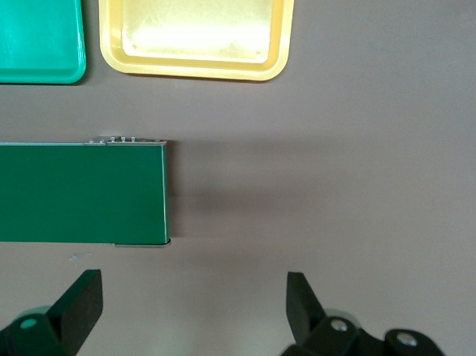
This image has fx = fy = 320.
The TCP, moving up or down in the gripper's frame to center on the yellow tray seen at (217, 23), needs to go 9 in up.
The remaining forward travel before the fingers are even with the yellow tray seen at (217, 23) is 13 in.
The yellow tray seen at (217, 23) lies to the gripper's right.
